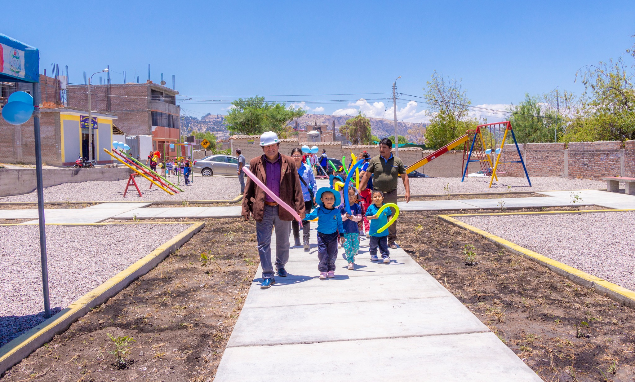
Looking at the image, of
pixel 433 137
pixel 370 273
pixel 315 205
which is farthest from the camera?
pixel 433 137

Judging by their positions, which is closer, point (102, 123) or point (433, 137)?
point (102, 123)

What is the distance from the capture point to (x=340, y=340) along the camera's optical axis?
3.88 m

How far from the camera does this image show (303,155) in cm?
837

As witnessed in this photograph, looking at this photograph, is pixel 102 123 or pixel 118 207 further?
pixel 102 123

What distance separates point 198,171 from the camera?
29.6 meters

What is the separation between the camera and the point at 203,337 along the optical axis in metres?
4.12

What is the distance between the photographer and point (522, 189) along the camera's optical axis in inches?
672

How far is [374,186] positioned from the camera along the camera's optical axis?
712cm

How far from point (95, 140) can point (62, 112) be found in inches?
157

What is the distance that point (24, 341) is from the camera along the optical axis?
3.78m

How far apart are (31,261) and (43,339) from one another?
3412 mm

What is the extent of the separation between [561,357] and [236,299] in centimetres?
330

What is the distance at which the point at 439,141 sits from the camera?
45.9m

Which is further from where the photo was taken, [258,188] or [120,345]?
[258,188]

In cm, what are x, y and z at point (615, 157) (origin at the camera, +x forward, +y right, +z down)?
(1939, 1292, -144)

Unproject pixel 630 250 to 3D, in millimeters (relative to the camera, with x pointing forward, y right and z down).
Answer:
(6762, 4741, 905)

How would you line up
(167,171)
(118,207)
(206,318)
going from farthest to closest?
(167,171)
(118,207)
(206,318)

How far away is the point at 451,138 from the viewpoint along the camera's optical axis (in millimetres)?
45156

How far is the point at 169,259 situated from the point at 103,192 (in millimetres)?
12362

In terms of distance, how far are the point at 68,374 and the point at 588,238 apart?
7949mm

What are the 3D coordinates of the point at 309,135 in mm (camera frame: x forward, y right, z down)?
(68750, -1169, -8539)

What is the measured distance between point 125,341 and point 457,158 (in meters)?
36.3
